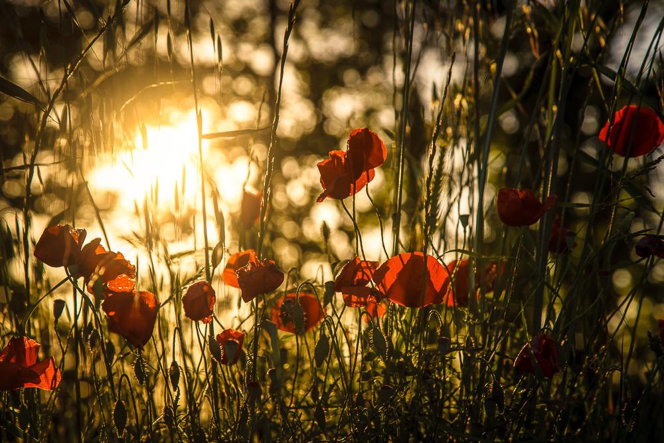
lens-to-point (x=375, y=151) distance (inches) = 23.1
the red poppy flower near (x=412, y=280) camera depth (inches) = 21.6
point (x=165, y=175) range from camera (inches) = 21.8
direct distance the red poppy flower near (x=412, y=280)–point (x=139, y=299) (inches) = 9.6
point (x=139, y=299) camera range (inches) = 20.4
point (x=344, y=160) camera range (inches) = 23.1
